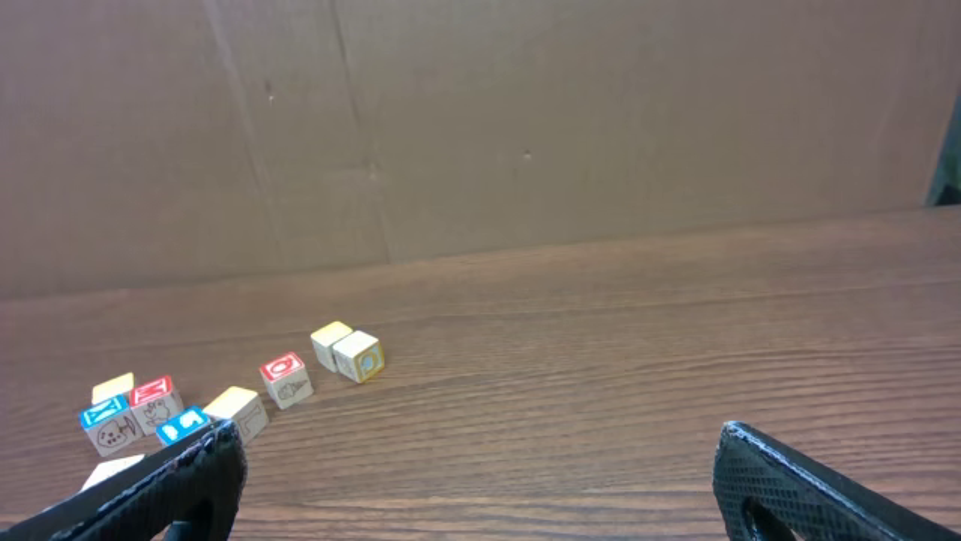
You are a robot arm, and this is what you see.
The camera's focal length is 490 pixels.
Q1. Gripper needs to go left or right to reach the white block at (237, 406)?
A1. left

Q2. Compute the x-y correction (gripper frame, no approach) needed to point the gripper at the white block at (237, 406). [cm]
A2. 18.2 left, 17.6 down

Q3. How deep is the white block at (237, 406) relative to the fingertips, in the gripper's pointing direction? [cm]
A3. 21.8

